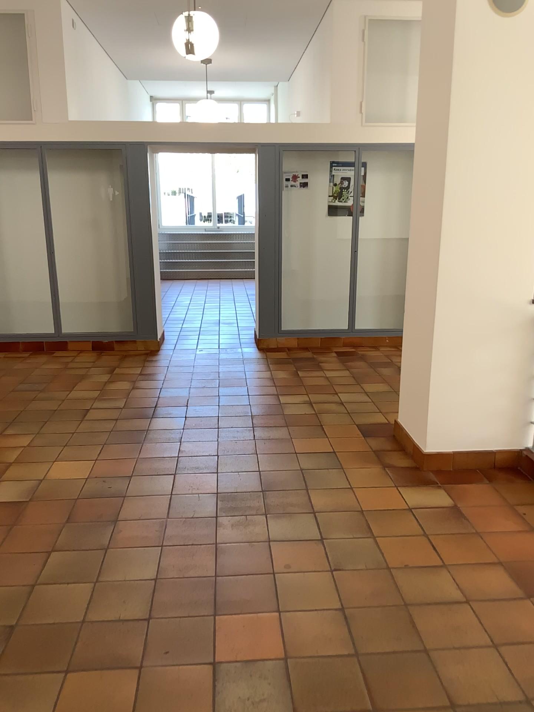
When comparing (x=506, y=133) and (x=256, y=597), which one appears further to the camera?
(x=506, y=133)

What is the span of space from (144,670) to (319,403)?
2843mm

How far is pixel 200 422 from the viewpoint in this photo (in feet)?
13.9

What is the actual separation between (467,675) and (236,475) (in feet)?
5.63

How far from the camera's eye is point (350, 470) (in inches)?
139

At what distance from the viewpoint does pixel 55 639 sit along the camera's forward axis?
2.16 m

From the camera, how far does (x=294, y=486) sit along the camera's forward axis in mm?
3320

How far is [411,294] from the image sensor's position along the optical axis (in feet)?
11.7

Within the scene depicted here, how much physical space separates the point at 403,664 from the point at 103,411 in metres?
2.98

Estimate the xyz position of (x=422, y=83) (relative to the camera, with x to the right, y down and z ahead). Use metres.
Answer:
(0.89, -1.50, 3.35)

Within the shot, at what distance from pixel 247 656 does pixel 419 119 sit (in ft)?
9.43

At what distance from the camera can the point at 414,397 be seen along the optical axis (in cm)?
371

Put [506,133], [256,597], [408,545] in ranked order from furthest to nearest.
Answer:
[506,133] > [408,545] > [256,597]

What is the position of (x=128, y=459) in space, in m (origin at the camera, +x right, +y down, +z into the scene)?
(-0.85, 0.68, 3.64)

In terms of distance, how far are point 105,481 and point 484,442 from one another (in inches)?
88.6

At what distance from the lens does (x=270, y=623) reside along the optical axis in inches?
88.6

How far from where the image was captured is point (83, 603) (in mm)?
2346

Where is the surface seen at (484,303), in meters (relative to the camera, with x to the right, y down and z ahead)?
(1.24, -0.26, 3.35)

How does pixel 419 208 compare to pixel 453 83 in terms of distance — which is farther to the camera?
pixel 419 208

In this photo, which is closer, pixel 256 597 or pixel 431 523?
pixel 256 597

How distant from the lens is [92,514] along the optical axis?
301 centimetres

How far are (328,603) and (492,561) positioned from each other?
2.63 feet

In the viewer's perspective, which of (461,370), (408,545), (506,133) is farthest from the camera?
(461,370)
